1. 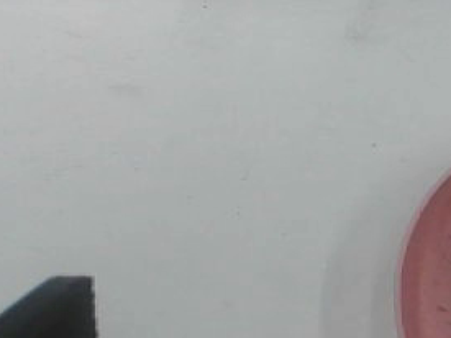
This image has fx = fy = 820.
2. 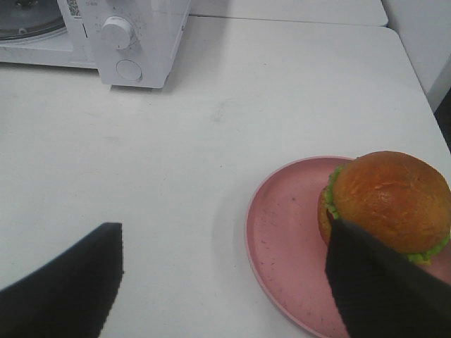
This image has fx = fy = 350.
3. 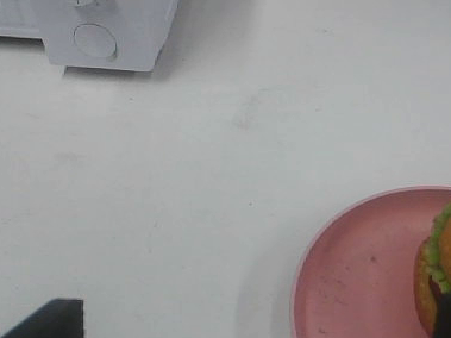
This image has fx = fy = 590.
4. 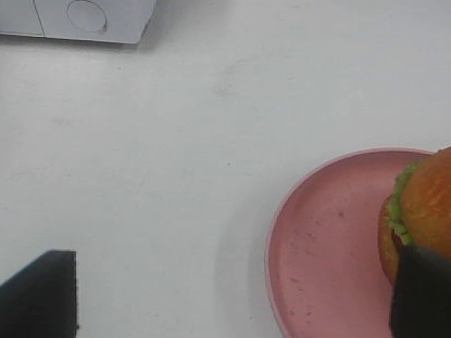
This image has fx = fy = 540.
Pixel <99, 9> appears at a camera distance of 49.2 cm.
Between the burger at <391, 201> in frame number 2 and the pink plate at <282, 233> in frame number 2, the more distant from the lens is the pink plate.
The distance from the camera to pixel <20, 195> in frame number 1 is 45.6 cm.
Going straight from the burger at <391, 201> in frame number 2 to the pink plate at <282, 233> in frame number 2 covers 12.6 cm.
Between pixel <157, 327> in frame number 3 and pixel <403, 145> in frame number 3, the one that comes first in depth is pixel <157, 327> in frame number 3.
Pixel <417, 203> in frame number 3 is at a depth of 41.5 cm.
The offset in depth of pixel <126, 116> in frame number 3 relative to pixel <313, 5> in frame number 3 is -10.8 cm.
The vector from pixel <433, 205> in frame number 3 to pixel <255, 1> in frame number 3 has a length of 31.7 cm.
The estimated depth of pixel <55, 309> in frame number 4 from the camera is 10.6 cm.
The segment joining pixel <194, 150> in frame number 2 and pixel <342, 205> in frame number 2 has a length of 21.4 cm.
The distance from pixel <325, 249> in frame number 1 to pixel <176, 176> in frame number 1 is 9.4 cm.
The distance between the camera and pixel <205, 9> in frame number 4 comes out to 58.1 cm.
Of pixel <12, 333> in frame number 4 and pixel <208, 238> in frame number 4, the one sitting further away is pixel <208, 238> in frame number 4.
